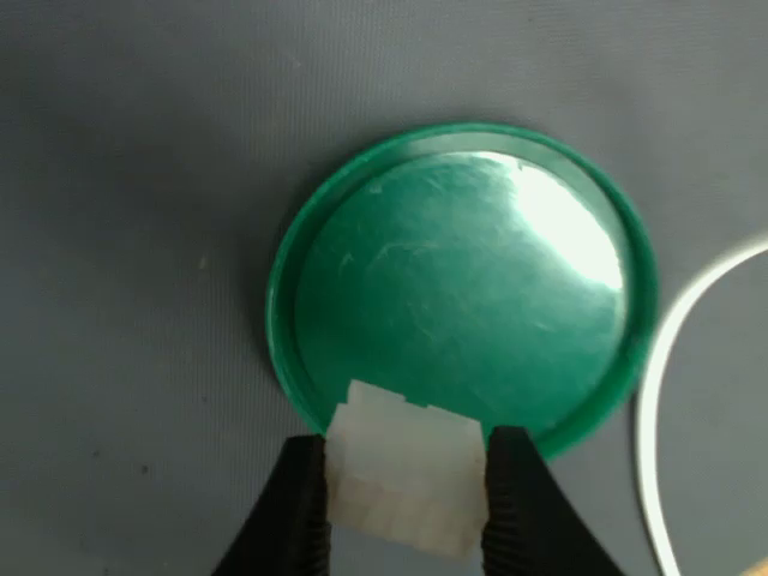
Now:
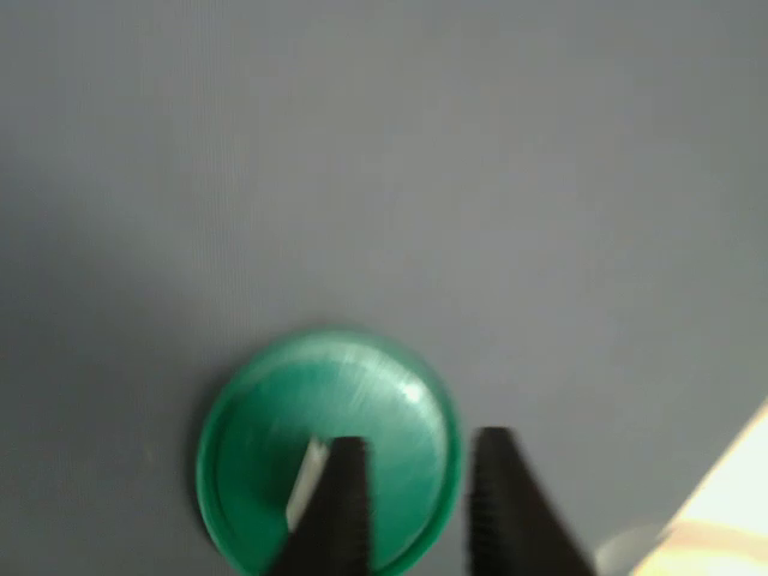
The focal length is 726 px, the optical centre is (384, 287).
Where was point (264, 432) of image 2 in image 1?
[366, 256]
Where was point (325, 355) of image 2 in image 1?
[472, 154]
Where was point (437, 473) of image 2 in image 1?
[608, 346]
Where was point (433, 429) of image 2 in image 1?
[615, 286]
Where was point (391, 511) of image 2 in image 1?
[532, 387]
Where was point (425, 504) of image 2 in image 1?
[582, 385]
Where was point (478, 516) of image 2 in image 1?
on the gripper
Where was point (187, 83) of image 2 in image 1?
out of view
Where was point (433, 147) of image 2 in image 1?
out of view
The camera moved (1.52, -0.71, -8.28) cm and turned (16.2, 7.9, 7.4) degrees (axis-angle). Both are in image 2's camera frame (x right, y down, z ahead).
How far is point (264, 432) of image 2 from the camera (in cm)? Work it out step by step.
In image 1: (366, 256)
Lens distortion: small
Without the rotation = (366, 256) rotated by (-16.2, -7.9, -7.4) degrees = (272, 475)
Shift in y = 475 − 432 = 43 px
Pixels from centre = 475 − 287 = 188 px
Depth = (focal length × move down − pixels from centre × move ahead) / shift = (726 × (-0.71) − 188 × (-8.28)) / 43 = (-515.46 − (-1556.64)) / 43 = 1041.18 / 43 = 24.2 cm
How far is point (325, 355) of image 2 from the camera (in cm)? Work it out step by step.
In image 1: (472, 154)
Lens distortion: small
Without the rotation = (472, 154) rotated by (-16.2, -7.9, -7.4) degrees = (366, 357)
Shift in x = 366 − 325 = 41 px
Pixels from centre = 366 − 384 = -18 px
Depth = (focal length × move right − pixels from centre × move ahead) / shift = (726 × 1.52 − (-18) × (-8.28)) / 41 = (1103.52 − 149.04) / 41 = 954.48 / 41 = 23.3 cm
